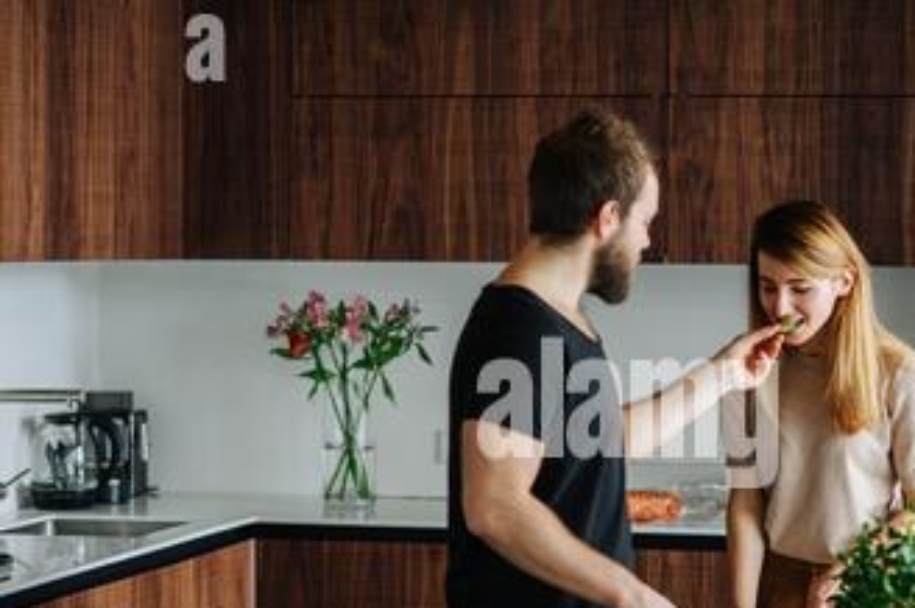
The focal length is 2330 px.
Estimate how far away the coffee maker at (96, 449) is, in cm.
525.0
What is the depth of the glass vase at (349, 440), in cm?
540.2
